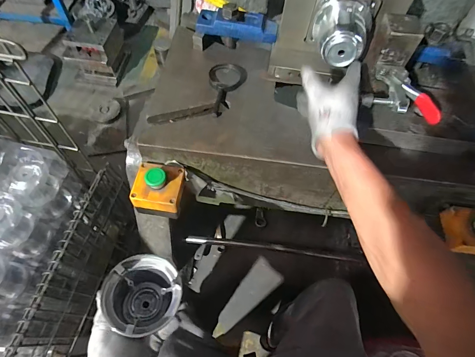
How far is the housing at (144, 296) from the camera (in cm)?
38.1
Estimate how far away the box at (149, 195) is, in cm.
50.2
